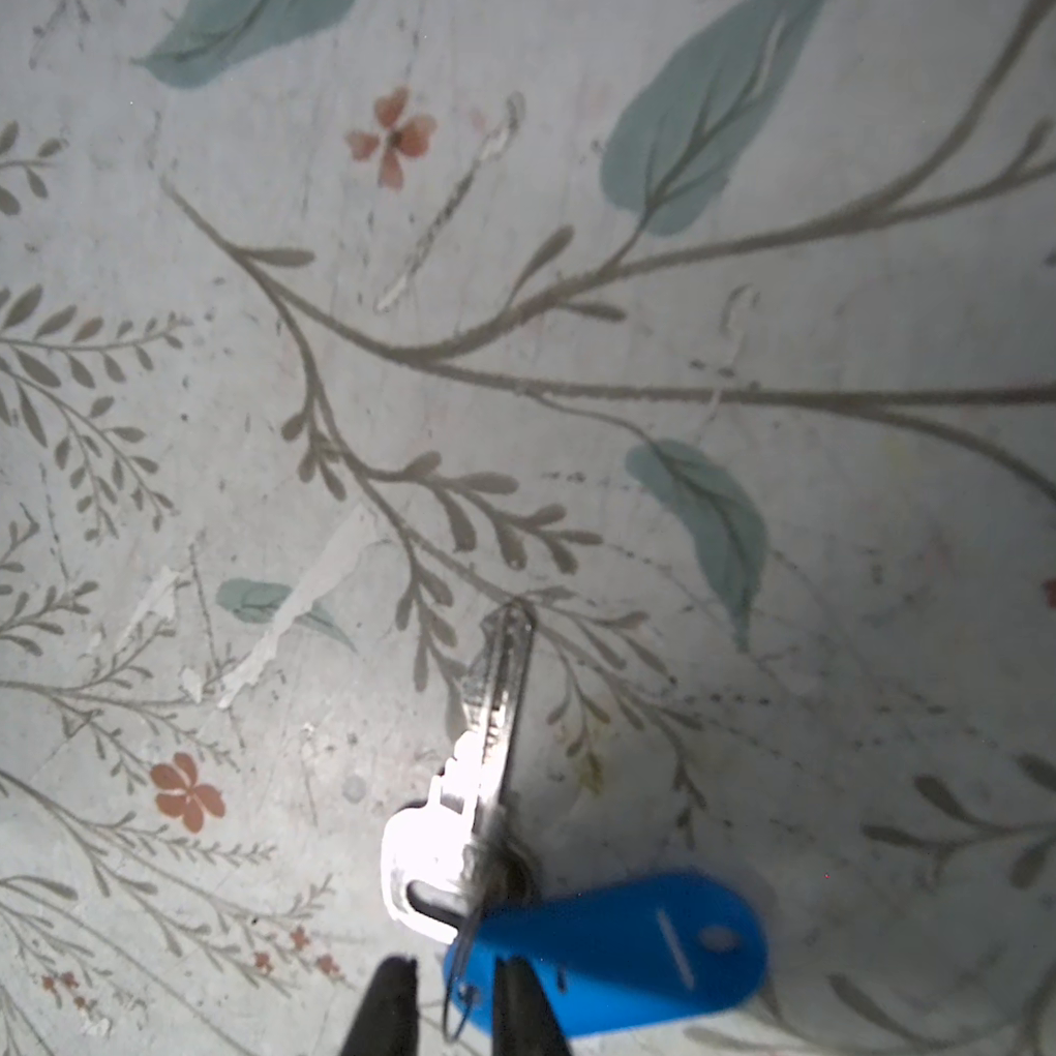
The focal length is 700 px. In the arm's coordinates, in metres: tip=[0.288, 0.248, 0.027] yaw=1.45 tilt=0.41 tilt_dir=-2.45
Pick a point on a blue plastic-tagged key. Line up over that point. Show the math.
Blue plastic-tagged key: pixel (646, 952)
Spot straight below the gripper: (472, 935)
Error right in the picture ≈ 0.026 m
Error up in the picture ≈ 0.003 m
Picture right, in the arm's axes = (cos(yaw), sin(yaw)) = (cos(1.45), sin(1.45)) = (0.121, 0.993)
Picture up, in the arm's axes = (-sin(yaw), cos(yaw)) = (-0.993, 0.121)
Move = error right · picture right + error up · picture up = 0.026 · (0.121, 0.993) + 0.003 · (-0.993, 0.121) = (0.000, 0.026) m
New position = tip + move = (0.288, 0.248) + (0.000, 0.026) = (0.288, 0.274) m
Distance to move = √(0.000² + 0.026²) = 0.026 m
Lined up to begin with (within 0.02 m)? 0.026 ≥ 0.02, so no
